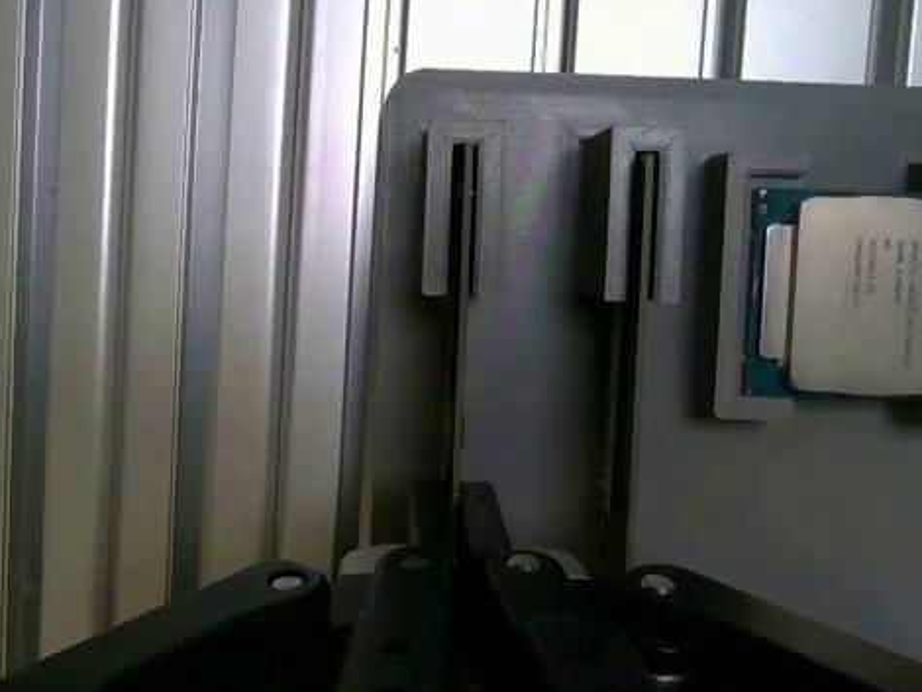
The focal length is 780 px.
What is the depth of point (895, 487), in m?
0.177
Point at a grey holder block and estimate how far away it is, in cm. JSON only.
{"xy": [750, 173], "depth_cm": 16.3}
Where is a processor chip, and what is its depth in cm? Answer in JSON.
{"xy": [881, 295], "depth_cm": 16.1}
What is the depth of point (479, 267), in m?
0.156
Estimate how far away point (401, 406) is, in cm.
17.8
